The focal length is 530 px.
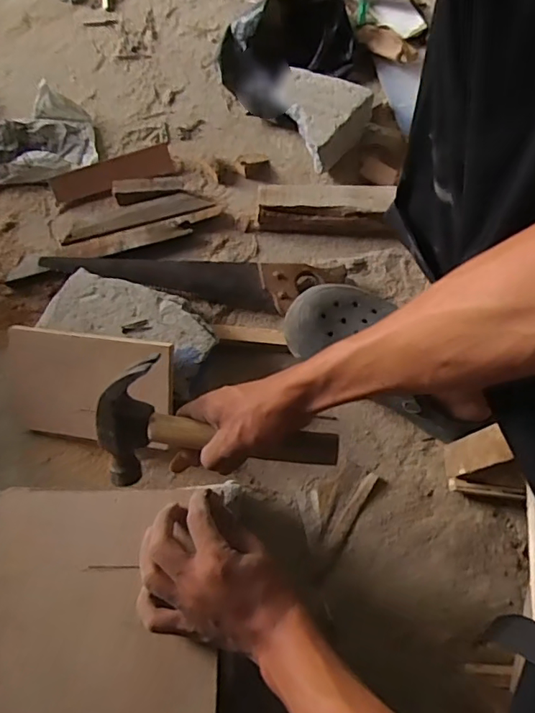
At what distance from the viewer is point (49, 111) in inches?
31.47

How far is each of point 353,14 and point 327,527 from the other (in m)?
0.791

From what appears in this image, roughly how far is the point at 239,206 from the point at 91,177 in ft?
0.710

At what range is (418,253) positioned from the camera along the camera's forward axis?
506 millimetres

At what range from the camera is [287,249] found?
74.2cm

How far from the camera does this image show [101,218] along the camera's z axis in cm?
74.0

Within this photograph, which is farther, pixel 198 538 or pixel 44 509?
pixel 44 509

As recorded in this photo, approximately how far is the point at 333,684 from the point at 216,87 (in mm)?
815

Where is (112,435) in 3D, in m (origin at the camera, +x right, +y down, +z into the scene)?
(-0.137, 0.070, 0.473)

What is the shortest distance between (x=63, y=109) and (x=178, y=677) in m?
0.764

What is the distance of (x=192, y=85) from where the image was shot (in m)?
0.843

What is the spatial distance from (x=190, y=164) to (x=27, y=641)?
2.097ft

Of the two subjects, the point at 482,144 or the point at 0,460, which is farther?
the point at 0,460

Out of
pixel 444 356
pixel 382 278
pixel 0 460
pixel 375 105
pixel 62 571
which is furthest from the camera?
pixel 375 105

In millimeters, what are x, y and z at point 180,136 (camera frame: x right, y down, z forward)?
(-132, -334, 812)

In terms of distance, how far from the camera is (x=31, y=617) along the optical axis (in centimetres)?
44.3

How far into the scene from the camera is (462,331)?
324mm

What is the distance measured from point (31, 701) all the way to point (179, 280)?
0.468 meters

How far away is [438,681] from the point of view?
22.27 inches

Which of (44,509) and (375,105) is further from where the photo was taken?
(375,105)

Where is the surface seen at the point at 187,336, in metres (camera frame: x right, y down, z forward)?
(-0.095, -0.024, 0.631)

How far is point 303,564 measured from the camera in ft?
1.971

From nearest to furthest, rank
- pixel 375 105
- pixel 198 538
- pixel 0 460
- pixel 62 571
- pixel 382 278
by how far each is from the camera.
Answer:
pixel 198 538
pixel 62 571
pixel 0 460
pixel 382 278
pixel 375 105
